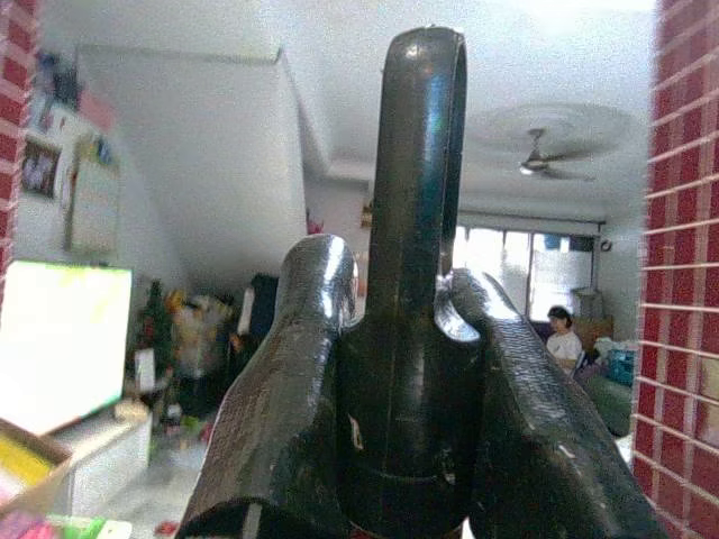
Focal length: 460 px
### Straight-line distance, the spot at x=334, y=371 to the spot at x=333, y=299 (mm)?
About 16mm.

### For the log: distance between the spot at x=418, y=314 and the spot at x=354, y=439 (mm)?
About 21mm.

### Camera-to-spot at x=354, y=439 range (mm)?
About 68mm.

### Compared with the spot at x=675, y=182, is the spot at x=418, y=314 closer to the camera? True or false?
True.

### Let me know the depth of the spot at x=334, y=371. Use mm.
About 61mm.

